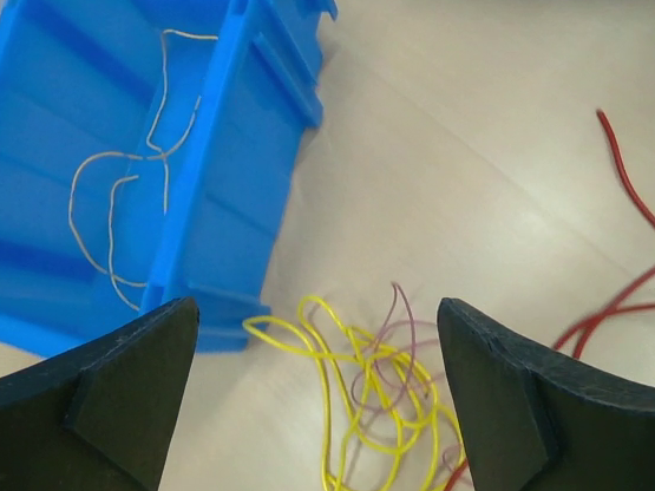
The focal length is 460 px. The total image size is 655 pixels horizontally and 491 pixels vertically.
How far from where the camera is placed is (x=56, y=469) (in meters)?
0.076

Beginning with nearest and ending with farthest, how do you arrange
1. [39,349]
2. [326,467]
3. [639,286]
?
[39,349] → [639,286] → [326,467]

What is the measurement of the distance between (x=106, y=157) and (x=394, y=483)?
0.911 ft

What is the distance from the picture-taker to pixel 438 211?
275 millimetres

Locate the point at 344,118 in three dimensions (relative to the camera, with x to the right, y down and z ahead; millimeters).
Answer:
(11, -83, 306)

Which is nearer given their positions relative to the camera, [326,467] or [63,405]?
[63,405]

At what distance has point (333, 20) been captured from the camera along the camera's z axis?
0.296 m

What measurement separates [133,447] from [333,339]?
17.9cm

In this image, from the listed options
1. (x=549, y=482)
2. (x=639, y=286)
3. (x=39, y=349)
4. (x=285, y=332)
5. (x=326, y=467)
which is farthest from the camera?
(x=285, y=332)

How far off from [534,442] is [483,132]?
0.757ft

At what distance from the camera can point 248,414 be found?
0.281 metres

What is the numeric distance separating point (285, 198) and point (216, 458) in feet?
0.548

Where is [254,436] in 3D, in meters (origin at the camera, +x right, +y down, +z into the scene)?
(-0.044, 0.115, 0.277)

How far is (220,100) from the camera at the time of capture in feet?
0.655

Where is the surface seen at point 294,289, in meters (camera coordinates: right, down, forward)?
(-0.021, 0.028, 0.290)

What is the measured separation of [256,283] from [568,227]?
7.20 inches

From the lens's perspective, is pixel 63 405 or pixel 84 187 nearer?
pixel 63 405

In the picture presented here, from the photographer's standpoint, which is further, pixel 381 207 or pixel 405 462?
pixel 381 207

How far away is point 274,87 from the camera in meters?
0.249

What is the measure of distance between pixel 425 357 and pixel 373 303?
4.3 cm

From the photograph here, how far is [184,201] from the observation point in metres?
0.193

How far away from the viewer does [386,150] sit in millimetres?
293

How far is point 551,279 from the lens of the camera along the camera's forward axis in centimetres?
24.9
